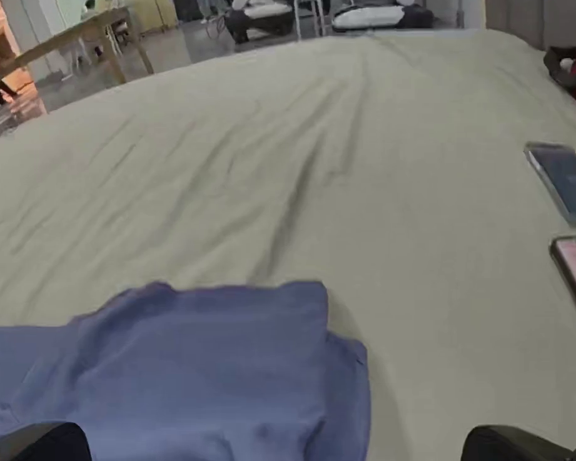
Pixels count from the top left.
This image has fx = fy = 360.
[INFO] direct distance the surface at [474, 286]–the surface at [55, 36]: 214.9 cm
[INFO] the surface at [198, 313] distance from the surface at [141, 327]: 4.6 cm
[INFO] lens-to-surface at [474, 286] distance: 23.5 cm
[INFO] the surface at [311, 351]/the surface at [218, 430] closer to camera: The surface at [218, 430]
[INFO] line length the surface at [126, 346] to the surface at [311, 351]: 13.7 cm
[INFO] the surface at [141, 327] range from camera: 24.6 cm
